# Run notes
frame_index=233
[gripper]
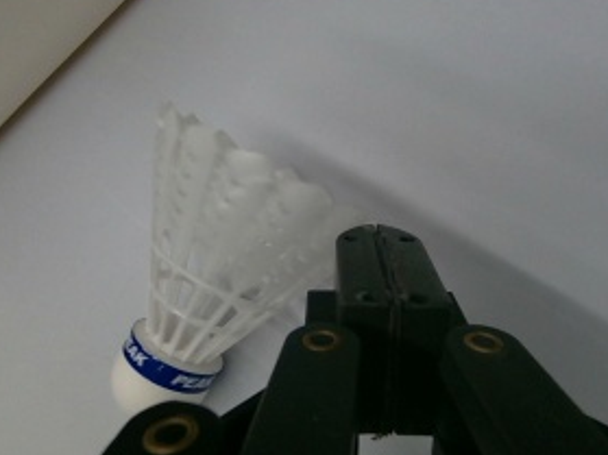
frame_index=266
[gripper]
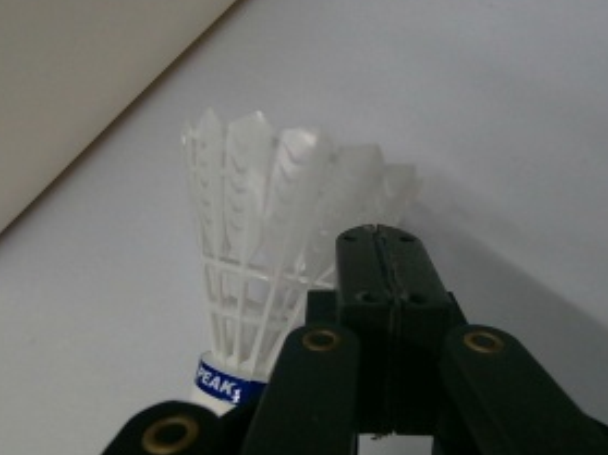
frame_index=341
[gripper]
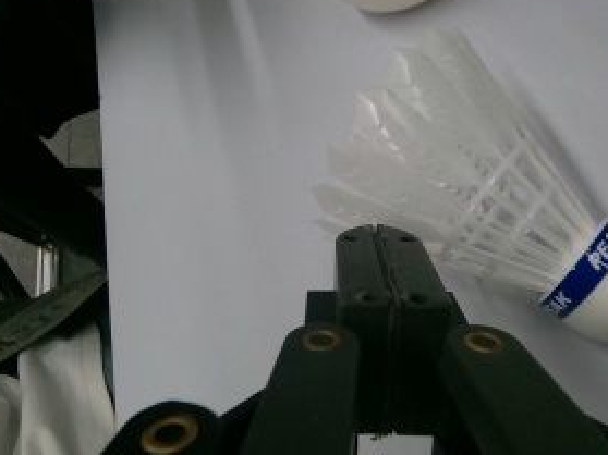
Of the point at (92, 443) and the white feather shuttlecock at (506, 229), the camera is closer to the white feather shuttlecock at (506, 229).
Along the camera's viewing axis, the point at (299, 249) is 17 cm out.
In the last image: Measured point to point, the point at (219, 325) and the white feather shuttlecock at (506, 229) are 11 cm apart.
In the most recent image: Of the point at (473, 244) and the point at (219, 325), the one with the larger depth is the point at (219, 325).
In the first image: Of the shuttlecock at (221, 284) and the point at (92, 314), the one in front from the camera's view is the shuttlecock at (221, 284).
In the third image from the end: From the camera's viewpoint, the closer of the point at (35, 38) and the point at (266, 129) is the point at (266, 129).
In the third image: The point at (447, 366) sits 7 cm from the camera.
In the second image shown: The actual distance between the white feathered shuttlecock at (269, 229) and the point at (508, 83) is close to 9 cm.
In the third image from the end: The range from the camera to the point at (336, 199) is 15 cm.
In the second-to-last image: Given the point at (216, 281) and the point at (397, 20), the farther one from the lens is the point at (397, 20).
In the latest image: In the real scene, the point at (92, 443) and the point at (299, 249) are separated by 21 cm, point to point.
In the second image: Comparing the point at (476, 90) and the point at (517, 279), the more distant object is the point at (476, 90).
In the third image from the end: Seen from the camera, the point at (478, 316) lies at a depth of 12 cm.
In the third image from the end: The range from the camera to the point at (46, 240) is 19 cm.
